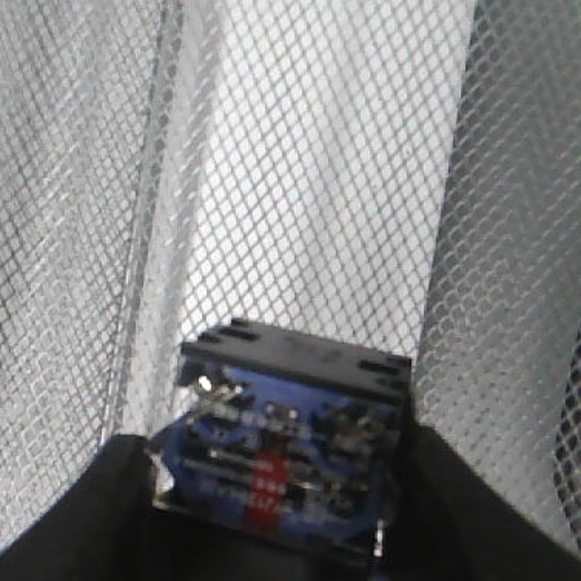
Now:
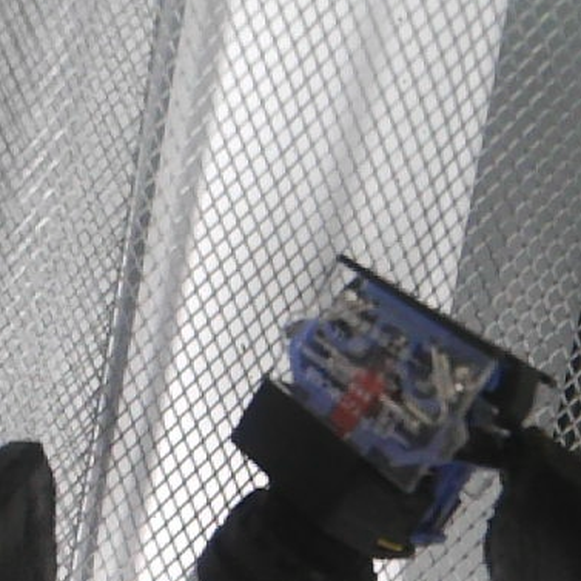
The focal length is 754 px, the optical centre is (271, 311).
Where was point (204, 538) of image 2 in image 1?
hidden
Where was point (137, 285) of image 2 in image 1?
[143, 279]
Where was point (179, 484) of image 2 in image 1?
hidden
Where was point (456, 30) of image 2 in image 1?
[426, 54]
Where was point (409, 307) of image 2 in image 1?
moved
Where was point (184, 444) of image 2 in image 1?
hidden
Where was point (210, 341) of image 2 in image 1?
hidden
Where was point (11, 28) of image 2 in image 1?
[30, 57]
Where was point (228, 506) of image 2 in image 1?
hidden
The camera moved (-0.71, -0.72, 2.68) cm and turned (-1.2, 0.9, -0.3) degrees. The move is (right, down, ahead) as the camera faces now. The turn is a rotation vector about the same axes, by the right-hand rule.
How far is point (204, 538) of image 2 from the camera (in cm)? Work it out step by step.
In image 1: hidden, so can't triangulate
Estimated depth ≈ 25.9 cm
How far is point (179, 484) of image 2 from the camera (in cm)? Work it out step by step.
In image 1: hidden, so can't triangulate
Estimated depth ≈ 25.9 cm
